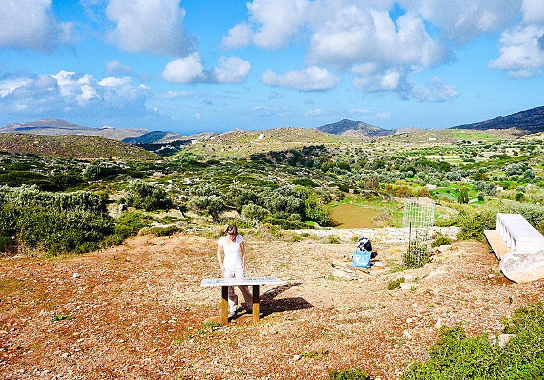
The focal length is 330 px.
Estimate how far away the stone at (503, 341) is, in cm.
398.6
